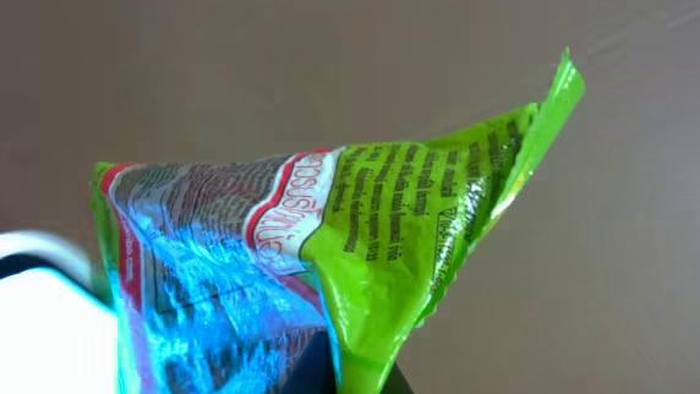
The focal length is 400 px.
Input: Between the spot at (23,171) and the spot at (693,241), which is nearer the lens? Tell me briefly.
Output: The spot at (23,171), I think.
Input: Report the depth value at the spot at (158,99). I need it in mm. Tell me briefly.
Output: Around 207 millimetres.
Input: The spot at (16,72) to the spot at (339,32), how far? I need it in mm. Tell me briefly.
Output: Just about 165 millimetres.
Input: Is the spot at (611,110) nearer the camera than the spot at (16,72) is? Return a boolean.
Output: False
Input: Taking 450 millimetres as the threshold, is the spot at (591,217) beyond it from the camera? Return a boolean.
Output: False
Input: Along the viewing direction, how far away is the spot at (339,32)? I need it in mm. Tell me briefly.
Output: Roughly 202 millimetres.
